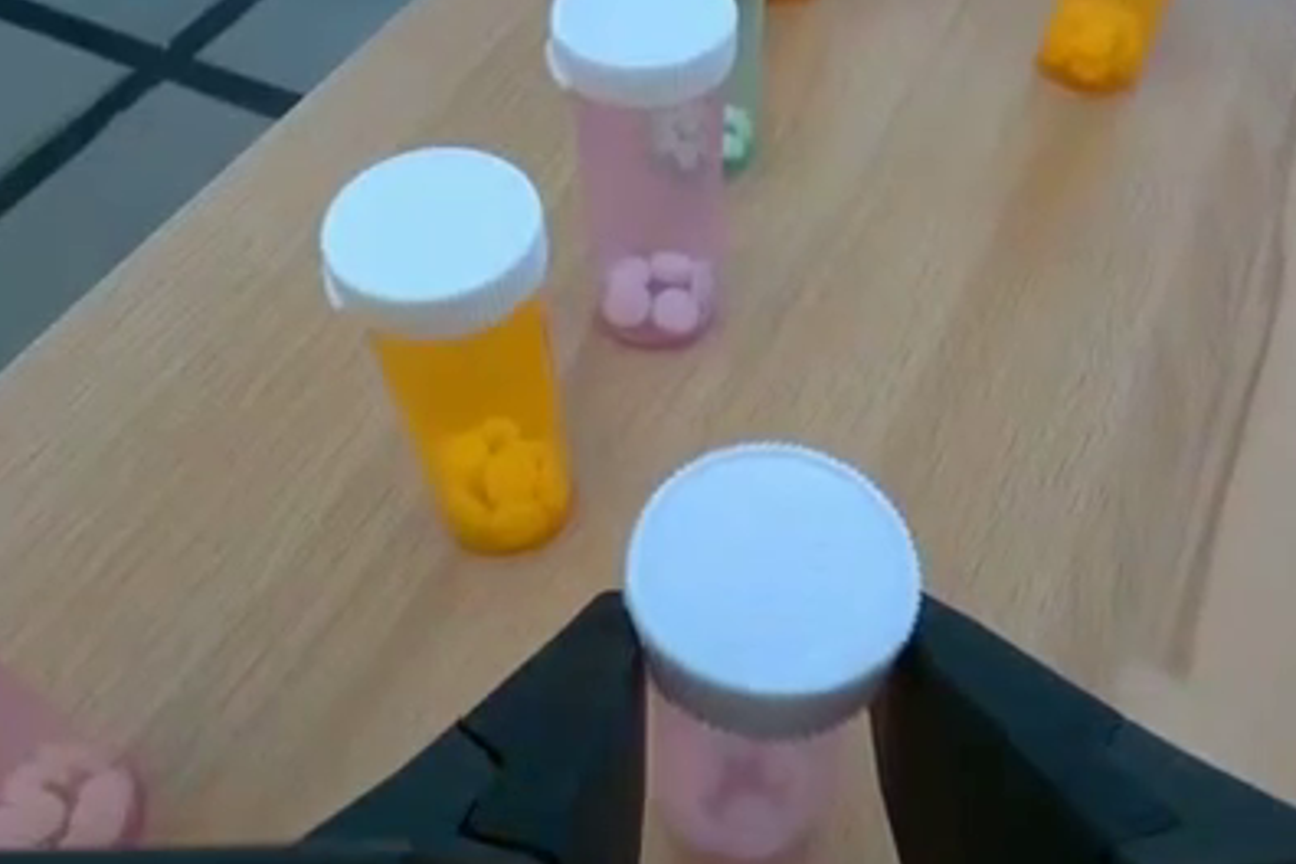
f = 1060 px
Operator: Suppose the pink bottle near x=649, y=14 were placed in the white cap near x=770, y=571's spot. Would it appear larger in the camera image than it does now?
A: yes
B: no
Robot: A: yes
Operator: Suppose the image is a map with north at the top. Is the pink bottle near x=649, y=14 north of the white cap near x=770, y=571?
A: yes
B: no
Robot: A: yes
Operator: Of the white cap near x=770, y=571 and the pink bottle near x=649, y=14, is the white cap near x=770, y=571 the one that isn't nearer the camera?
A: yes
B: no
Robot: B: no
